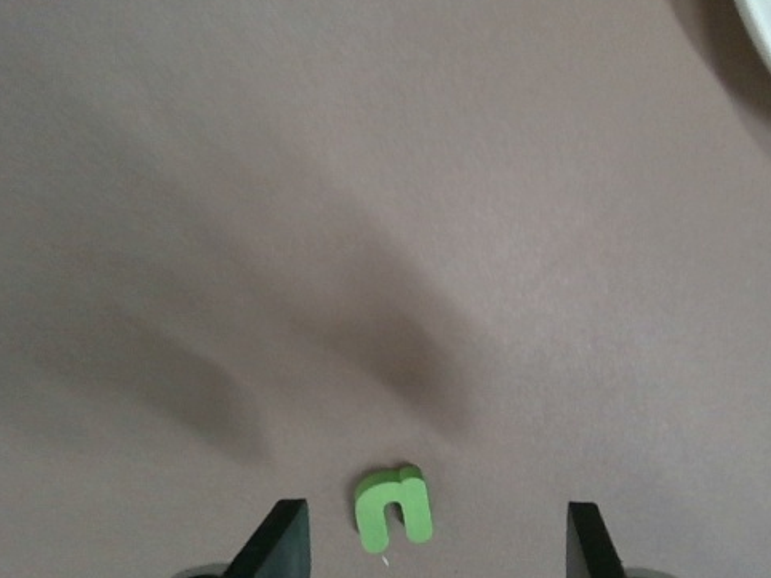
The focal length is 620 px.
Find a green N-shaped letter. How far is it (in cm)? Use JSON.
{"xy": [400, 485], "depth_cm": 19.6}
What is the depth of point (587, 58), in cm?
18.0
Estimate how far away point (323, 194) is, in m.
0.174
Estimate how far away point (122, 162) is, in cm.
16.2
